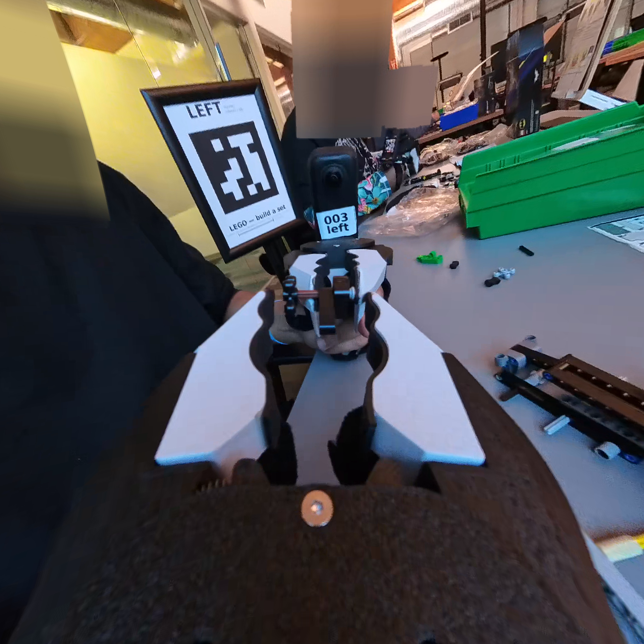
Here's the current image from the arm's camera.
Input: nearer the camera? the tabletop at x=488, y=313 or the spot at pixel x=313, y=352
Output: Closer: the tabletop at x=488, y=313
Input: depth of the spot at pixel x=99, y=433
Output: Maybe 23.3 centimetres.
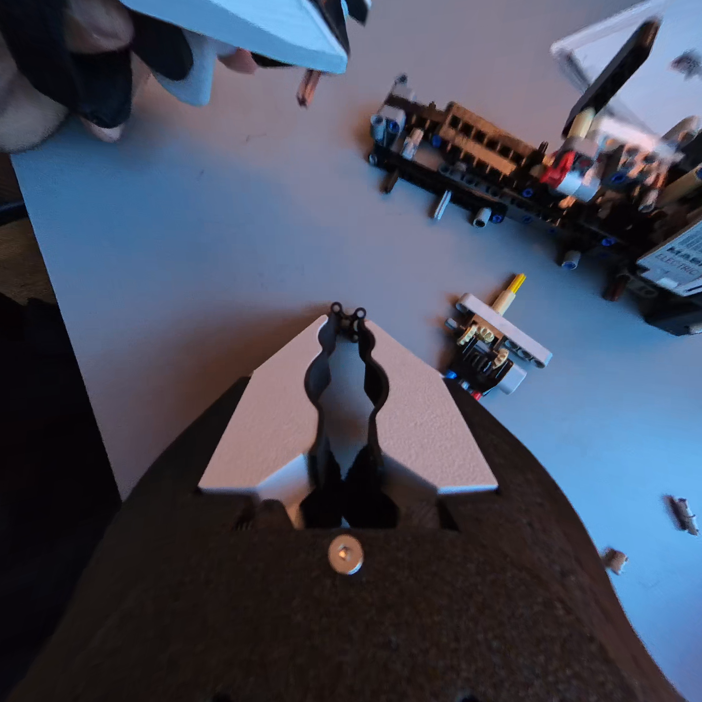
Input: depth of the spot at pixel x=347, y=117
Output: Maybe 18.2 centimetres.
